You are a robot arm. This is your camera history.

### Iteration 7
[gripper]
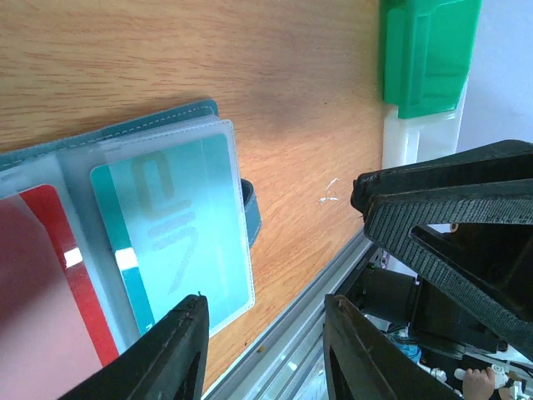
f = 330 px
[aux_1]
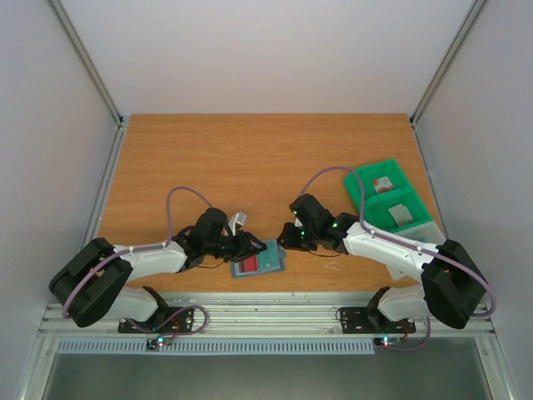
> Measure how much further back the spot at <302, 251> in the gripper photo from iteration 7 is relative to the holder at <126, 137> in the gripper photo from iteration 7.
~16.5 cm.

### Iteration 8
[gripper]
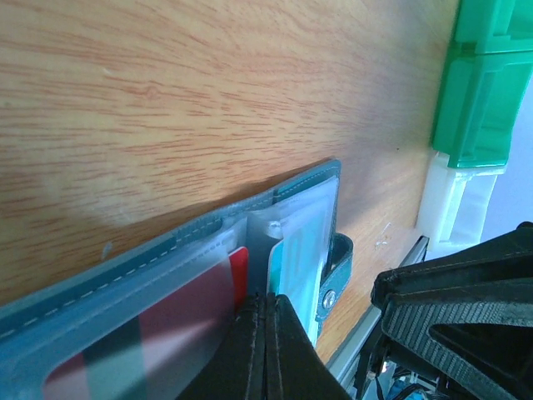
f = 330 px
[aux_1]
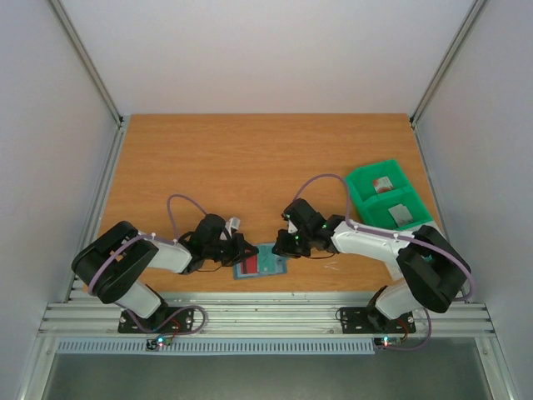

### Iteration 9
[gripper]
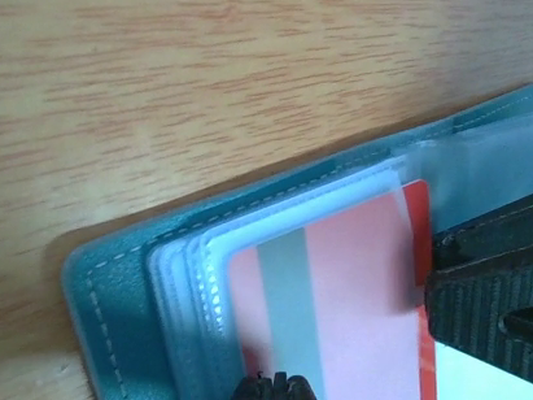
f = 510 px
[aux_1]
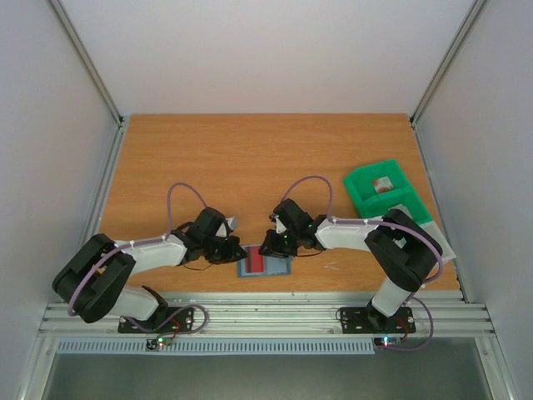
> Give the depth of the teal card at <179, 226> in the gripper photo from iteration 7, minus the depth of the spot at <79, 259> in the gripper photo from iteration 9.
5.0 cm.
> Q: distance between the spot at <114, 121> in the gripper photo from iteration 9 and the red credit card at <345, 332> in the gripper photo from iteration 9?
~6.3 cm.
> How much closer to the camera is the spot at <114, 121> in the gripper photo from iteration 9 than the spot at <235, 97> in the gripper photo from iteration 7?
8.8 cm.
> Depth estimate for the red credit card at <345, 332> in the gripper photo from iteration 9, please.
~10.6 cm.
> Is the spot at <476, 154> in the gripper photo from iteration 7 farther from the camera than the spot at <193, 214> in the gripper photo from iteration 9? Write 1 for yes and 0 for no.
1
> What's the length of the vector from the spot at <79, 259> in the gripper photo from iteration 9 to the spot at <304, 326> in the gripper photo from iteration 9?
~4.5 cm.
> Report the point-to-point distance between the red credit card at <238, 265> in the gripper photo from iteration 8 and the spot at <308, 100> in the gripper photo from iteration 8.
~6.6 cm.
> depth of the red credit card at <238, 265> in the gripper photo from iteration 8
~8.8 cm.
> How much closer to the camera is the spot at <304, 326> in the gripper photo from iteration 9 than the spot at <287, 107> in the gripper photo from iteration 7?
10.9 cm.
